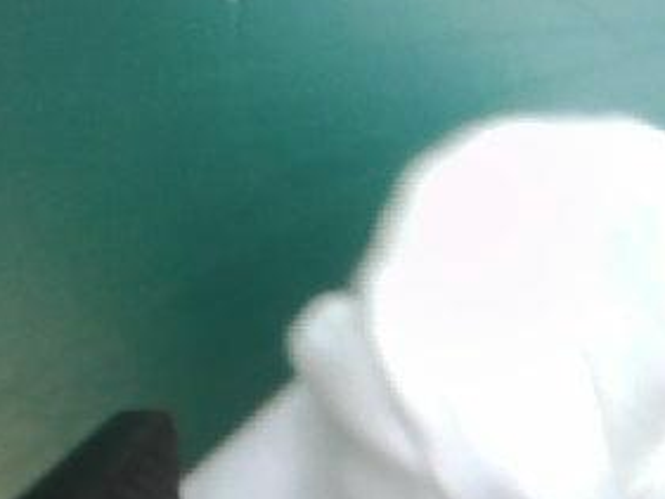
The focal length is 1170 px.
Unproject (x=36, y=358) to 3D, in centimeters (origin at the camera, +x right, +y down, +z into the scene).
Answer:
(-4.3, 1.6, 17.7)

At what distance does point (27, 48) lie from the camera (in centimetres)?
16.9

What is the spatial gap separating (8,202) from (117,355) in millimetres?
27

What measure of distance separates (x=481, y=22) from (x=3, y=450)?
0.308ft

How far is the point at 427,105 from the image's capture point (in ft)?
0.548

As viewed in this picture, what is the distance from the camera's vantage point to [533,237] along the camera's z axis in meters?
0.148

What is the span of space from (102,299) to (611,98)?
0.261 feet

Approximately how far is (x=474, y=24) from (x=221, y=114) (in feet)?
0.126

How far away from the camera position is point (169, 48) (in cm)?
16.8

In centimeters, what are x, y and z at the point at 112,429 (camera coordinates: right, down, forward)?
(-2.0, 1.7, 11.3)

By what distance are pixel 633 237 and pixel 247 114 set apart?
5.7cm

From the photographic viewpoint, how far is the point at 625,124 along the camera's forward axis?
16.5 centimetres

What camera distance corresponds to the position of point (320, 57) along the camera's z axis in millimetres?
167

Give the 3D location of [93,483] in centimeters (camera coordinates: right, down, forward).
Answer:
(-2.0, 1.9, 10.2)

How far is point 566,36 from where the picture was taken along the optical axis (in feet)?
0.539

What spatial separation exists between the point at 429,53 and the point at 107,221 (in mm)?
52

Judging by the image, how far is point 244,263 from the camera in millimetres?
172

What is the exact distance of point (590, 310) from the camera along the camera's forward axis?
0.151 metres
